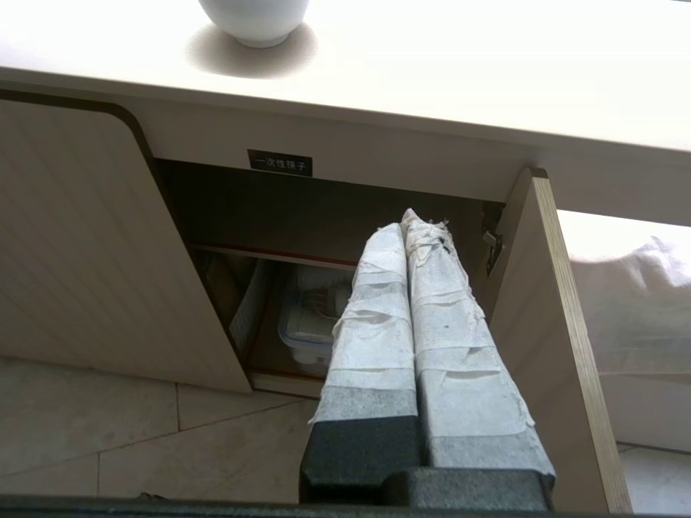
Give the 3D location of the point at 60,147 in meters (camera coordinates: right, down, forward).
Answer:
(-0.297, -0.117, 0.498)

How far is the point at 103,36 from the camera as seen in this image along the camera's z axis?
0.449 metres

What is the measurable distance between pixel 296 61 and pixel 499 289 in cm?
30.4

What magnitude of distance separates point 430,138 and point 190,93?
21.7cm

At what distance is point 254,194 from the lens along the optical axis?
0.901 metres

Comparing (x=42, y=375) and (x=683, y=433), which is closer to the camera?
(x=683, y=433)

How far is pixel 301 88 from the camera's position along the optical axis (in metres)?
0.414

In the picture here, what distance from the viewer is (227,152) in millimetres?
488

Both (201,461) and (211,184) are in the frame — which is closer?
(211,184)

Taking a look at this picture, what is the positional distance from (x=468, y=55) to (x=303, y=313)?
65.6 cm

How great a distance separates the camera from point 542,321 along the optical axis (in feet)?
1.239

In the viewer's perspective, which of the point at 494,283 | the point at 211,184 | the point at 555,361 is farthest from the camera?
the point at 211,184

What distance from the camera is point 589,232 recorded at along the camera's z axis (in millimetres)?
686

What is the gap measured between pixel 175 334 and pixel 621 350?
0.806m

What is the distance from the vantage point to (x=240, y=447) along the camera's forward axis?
44.14 inches

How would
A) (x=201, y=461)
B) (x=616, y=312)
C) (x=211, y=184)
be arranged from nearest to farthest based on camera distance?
(x=616, y=312) → (x=211, y=184) → (x=201, y=461)

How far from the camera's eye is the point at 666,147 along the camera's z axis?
0.380 m

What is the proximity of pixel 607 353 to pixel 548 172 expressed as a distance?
49.5cm

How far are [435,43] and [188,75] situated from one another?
24.0cm

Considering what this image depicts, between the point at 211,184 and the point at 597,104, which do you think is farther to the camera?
the point at 211,184

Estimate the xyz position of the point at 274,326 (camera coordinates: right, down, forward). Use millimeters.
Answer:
(-172, 166, 1157)

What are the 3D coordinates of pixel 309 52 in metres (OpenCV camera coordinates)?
(-0.033, -0.198, 0.447)

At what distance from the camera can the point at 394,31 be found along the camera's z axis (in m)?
0.471
